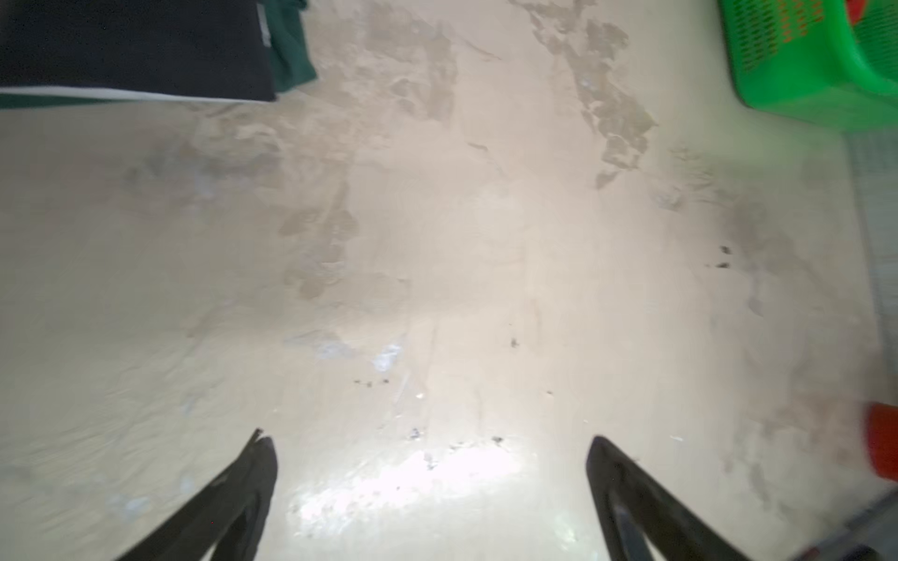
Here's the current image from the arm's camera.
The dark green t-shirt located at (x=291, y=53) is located 217 mm from the end effector's fingertips.
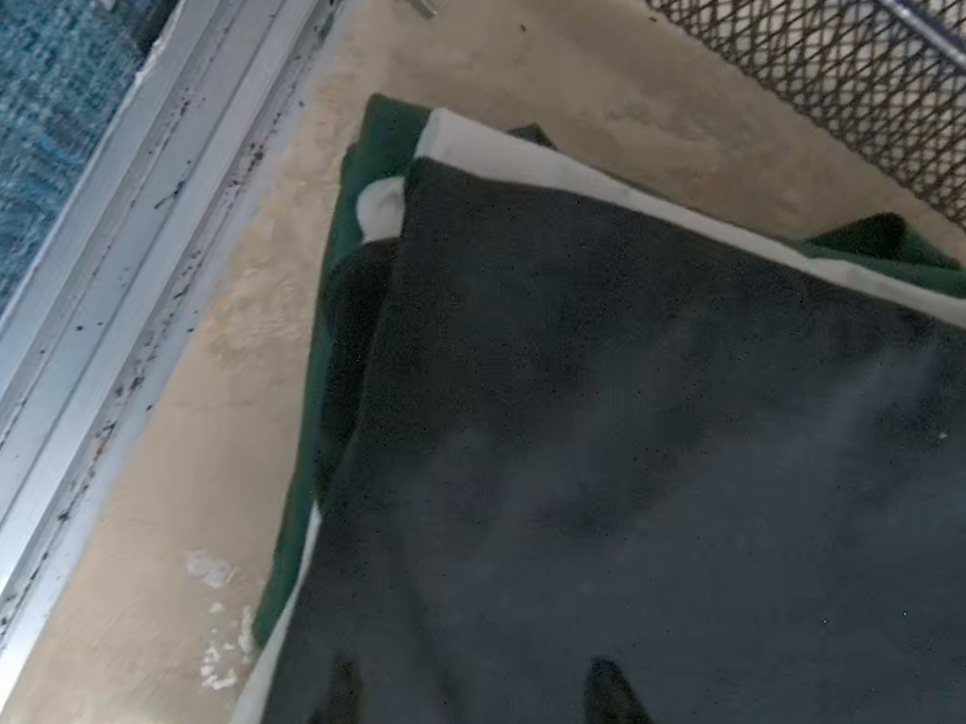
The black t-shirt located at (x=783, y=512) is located 93 mm from the end effector's fingertips.
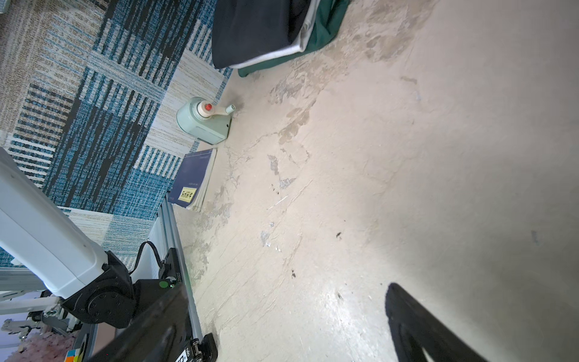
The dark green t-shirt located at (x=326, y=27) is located 298 mm from the end effector's fingertips.
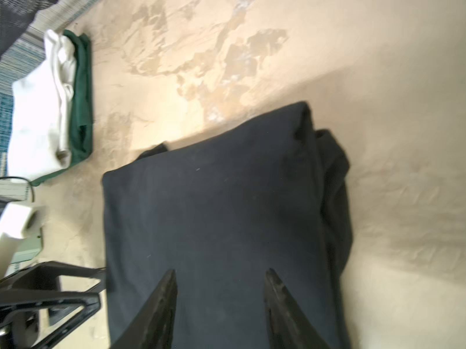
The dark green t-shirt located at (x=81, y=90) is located 383 mm from the end effector's fingertips.
